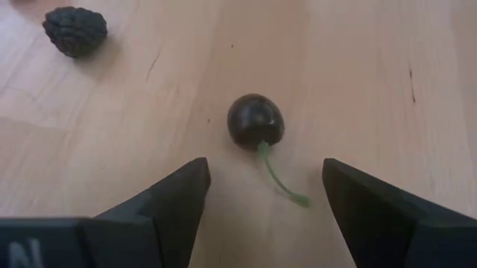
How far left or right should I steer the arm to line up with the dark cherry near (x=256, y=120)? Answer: Left 0.3 centimetres.
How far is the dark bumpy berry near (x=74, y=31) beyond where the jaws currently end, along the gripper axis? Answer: About 2.7 centimetres.
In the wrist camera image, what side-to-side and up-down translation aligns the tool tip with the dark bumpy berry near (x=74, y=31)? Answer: Left 8.8 centimetres and up 6.1 centimetres.
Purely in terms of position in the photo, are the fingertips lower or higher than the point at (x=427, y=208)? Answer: Higher.
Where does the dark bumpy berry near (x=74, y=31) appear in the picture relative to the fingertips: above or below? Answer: Above.
